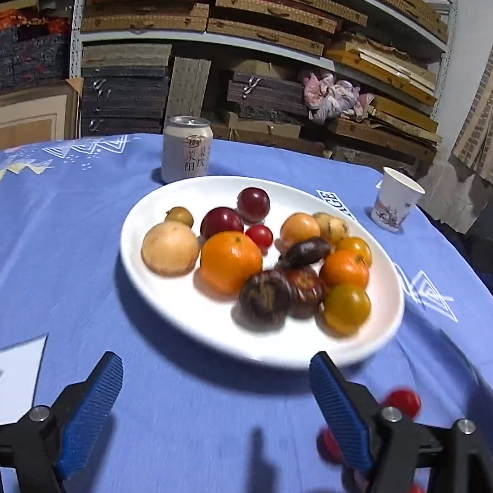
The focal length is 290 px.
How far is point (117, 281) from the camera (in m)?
0.229
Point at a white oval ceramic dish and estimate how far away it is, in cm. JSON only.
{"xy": [288, 201], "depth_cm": 33.5}
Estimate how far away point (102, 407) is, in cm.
8.7
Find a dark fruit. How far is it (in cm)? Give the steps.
Pixel: (220, 219)
Endpoints: (200, 225), (240, 217)
Apparent size = sqrt((240 - 200)^2 + (225 - 217)^2) = 41 px
True size ≈ 3.6 cm
Depth = focal length * true size / apparent size = 290 * 3.6 / 41 = 25.5 cm
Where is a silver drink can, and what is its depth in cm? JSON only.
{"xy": [186, 135], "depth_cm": 32.0}
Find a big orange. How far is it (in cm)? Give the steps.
Pixel: (231, 258)
Endpoints: (206, 281), (250, 239)
Apparent size = sqrt((250 - 206)^2 + (281 - 239)^2) = 61 px
True size ≈ 4.5 cm
Depth = focal length * true size / apparent size = 290 * 4.5 / 61 = 21.4 cm
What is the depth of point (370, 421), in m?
0.065
